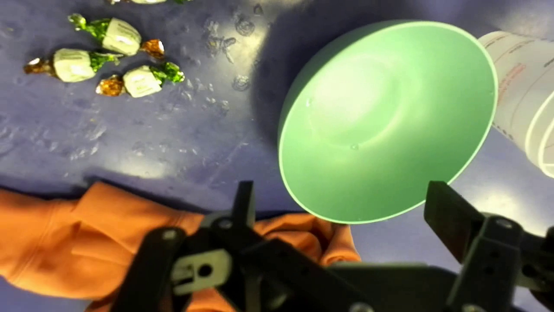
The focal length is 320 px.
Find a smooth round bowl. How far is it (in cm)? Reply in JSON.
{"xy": [387, 114], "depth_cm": 29.4}
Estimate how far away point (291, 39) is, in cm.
24.3
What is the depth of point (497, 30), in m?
0.278
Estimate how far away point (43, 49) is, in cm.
21.4
